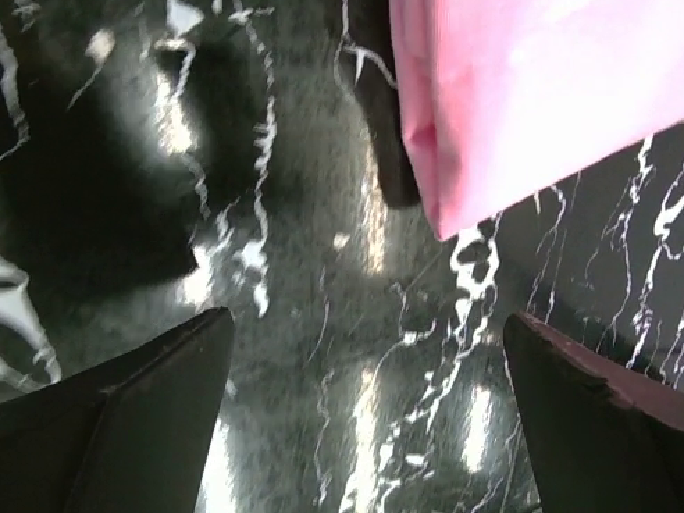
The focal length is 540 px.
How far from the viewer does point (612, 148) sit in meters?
0.206

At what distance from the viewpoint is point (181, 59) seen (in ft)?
0.465

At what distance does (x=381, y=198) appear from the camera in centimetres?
18.6

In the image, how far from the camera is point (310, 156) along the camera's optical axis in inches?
6.62

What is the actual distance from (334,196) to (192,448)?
0.293 ft

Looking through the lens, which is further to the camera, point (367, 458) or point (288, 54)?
point (367, 458)

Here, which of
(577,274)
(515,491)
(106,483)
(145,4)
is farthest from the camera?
(515,491)

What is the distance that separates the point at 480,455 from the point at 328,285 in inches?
5.76

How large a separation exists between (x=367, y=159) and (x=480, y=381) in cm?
12.9

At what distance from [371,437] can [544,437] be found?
128mm

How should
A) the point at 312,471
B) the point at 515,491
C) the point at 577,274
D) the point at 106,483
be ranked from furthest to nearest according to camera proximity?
the point at 515,491, the point at 577,274, the point at 312,471, the point at 106,483

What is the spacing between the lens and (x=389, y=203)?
0.618 feet

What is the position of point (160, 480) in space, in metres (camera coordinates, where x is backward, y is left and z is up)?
(-0.103, 0.034, -0.042)

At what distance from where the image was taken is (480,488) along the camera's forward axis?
28.7 cm

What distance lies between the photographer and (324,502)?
0.234 metres

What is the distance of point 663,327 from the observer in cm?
31.2

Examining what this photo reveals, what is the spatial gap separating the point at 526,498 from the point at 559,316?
12.8cm

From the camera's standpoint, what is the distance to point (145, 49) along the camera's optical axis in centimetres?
13.7

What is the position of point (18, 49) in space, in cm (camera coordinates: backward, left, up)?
(-12.6, 7.3, 4.7)

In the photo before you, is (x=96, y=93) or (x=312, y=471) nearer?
(x=96, y=93)

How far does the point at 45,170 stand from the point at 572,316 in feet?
0.764

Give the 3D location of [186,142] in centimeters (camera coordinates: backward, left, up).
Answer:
(-15.0, 4.2, 3.1)
